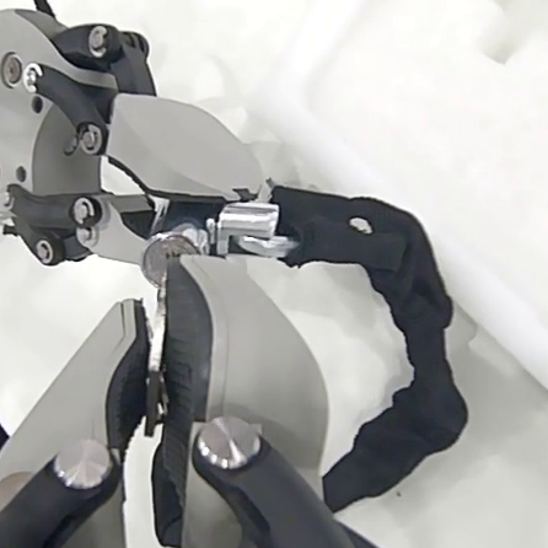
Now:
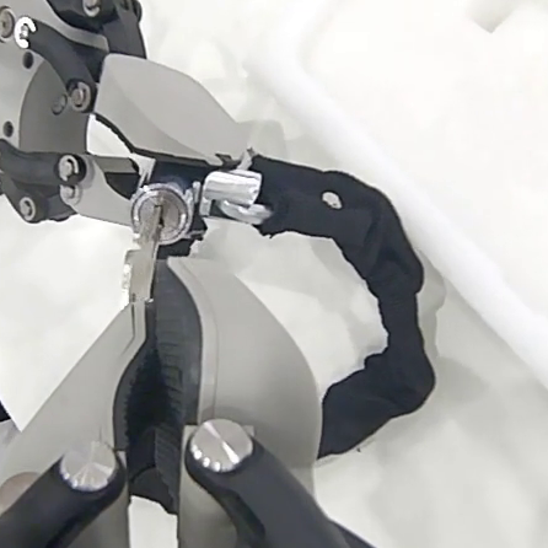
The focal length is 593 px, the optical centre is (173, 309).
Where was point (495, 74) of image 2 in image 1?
[511, 105]
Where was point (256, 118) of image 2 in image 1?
[263, 157]
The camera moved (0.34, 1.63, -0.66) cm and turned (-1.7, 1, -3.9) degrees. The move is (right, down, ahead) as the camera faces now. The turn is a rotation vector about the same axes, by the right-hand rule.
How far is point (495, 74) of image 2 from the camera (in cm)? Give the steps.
Match in image 1: (511, 105)
Lens distortion: too large to triangulate
Depth ≈ 21.4 cm
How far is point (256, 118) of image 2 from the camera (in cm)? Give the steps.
Match in image 1: (263, 157)
Lens distortion: small
Corrected for the turn = (263, 157) rotated by (1.7, -1, 3.9) degrees = (264, 145)
Disparity in y = 145 - 118 = 27 px
Pixels from centre = 145 - 309 = -164 px
Depth = (focal length × move down - pixels from centre × move ahead) / disparity = (593 × 1.63 - (-164) × (-0.66)) / 27 = (966.59 - 108.24) / 27 = 858.35 / 27 = 31.8 cm
